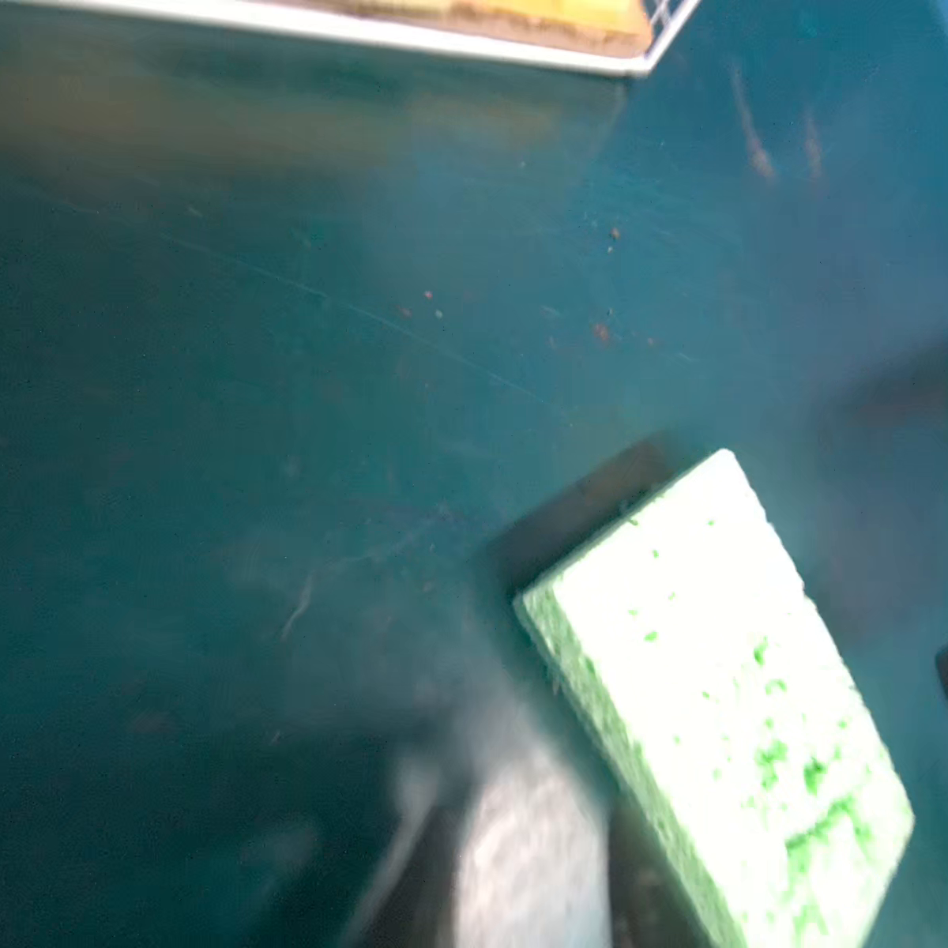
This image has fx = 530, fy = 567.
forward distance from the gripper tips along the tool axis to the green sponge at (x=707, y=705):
3.3cm.
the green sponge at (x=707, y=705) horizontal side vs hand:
Right.
